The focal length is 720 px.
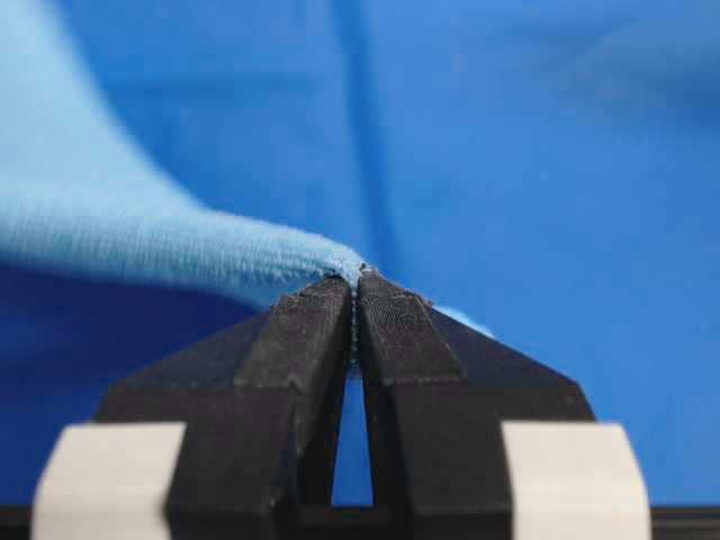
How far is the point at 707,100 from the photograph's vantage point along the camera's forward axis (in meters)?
0.347

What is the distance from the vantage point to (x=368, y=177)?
336 mm

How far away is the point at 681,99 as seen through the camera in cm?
34.7

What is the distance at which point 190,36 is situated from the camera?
35.2cm

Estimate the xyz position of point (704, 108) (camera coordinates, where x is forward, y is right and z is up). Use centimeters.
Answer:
(34.6, 17.4, 7.6)

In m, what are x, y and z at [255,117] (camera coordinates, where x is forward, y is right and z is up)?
(0.340, -0.043, 0.070)

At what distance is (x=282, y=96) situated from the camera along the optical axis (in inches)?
13.55

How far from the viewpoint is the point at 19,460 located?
11.69 inches

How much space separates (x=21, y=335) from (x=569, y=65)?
285 mm

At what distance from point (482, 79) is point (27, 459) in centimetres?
26.8

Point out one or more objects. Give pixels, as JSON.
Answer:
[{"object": "towel", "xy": [170, 241]}]

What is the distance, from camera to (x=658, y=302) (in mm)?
322

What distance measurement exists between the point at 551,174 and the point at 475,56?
70 millimetres

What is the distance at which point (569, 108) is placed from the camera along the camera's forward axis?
1.136ft

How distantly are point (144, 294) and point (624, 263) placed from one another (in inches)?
8.54
